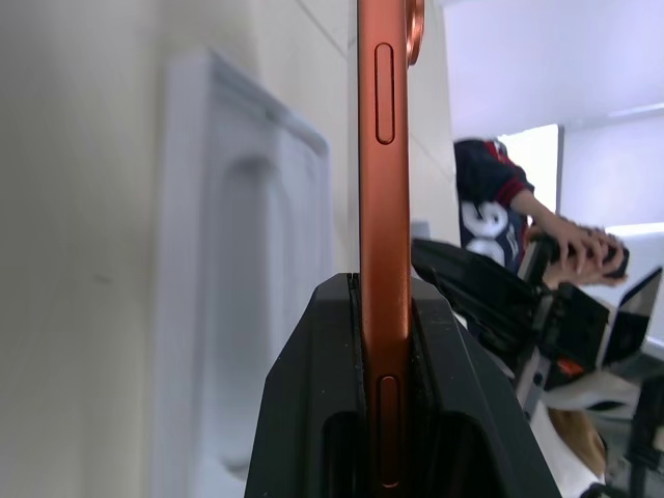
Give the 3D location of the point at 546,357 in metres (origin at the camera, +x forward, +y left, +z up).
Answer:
(0.194, -0.102, -0.051)

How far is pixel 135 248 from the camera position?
0.467ft

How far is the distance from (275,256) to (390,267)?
152 mm

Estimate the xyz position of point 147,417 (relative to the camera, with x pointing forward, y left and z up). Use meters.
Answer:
(0.141, 0.064, -0.058)

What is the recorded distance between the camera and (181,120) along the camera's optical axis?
16.4cm

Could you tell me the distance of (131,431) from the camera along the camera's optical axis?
5.34 inches

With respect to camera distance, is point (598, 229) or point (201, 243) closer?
point (201, 243)

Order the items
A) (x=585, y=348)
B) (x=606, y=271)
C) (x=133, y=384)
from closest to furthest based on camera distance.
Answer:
(x=133, y=384) → (x=585, y=348) → (x=606, y=271)

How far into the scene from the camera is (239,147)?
0.195 metres

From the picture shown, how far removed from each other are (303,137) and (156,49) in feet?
0.355

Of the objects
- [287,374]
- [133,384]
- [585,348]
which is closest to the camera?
[287,374]

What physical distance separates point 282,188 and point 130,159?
9.5cm

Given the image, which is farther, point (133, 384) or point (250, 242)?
point (250, 242)

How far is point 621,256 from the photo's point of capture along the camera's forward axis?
2.854 ft

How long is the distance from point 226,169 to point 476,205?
86.1 cm

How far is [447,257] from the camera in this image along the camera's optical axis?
0.651 feet

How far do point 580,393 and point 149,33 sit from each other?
0.258m

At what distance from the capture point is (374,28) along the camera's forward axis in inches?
2.84

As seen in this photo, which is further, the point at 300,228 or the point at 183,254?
the point at 300,228

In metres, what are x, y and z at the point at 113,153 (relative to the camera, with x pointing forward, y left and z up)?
(0.138, 0.075, 0.033)

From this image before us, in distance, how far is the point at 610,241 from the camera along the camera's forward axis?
0.879m

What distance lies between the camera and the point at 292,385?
0.204 ft

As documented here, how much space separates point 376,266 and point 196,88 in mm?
142
